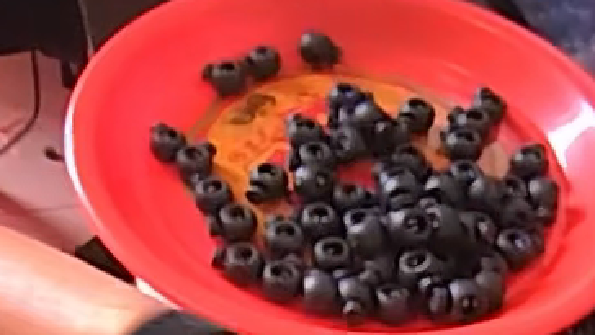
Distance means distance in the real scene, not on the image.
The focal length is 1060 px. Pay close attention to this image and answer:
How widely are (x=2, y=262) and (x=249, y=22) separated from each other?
223 millimetres

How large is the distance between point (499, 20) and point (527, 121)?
0.184 ft

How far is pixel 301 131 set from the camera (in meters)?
0.458

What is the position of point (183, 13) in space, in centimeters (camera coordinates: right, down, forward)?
(-5.4, -7.2, 50.0)

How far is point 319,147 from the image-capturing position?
0.449 metres

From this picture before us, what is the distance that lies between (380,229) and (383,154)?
0.182 ft

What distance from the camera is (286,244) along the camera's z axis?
1.337 ft

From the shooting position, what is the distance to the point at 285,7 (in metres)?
0.513

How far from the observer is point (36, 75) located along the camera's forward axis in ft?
3.412

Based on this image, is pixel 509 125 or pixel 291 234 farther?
pixel 509 125

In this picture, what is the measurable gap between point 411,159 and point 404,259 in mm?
65

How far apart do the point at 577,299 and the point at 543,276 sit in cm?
2.6

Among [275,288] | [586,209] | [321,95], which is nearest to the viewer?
[275,288]

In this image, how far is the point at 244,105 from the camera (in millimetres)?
489

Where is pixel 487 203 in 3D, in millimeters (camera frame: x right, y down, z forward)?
(76, 15, 433)

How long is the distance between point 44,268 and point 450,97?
9.24 inches

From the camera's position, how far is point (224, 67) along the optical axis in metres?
0.495

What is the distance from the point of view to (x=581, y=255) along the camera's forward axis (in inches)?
16.66

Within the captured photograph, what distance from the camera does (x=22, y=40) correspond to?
1024mm

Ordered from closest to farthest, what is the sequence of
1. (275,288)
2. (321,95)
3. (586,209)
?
(275,288) → (586,209) → (321,95)

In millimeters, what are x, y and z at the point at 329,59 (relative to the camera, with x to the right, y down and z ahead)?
(15, -51, 512)

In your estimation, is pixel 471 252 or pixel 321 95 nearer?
pixel 471 252
